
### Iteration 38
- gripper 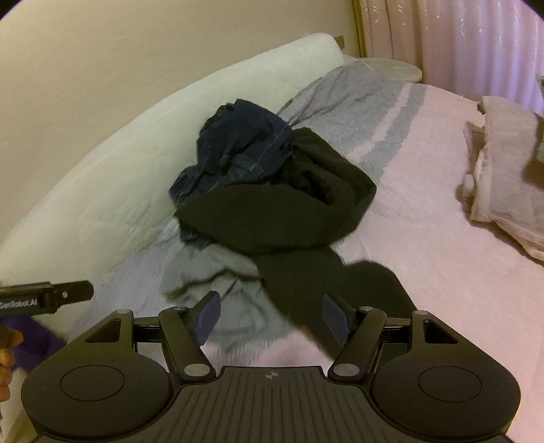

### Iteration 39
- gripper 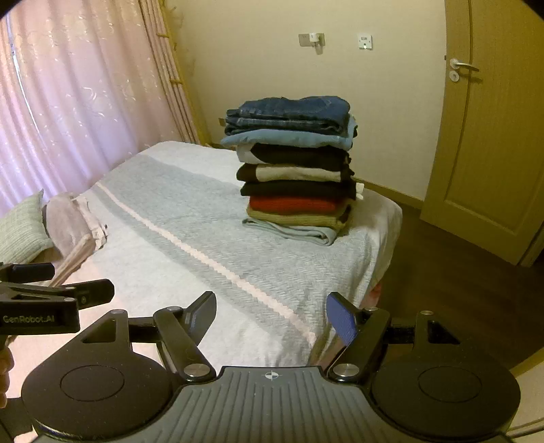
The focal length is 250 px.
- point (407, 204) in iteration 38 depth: 472 mm
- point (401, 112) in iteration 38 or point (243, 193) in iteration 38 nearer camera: Point (243, 193) in iteration 38
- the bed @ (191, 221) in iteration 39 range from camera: 777 mm
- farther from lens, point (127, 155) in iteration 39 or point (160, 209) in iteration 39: Point (127, 155) in iteration 39
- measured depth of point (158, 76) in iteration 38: 594 mm
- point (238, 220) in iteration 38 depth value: 446 mm
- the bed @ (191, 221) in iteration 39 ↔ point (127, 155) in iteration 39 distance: 1542 mm
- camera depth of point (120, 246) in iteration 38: 543 mm
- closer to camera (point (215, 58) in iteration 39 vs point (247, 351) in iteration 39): Point (247, 351) in iteration 39
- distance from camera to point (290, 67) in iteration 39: 1501 mm
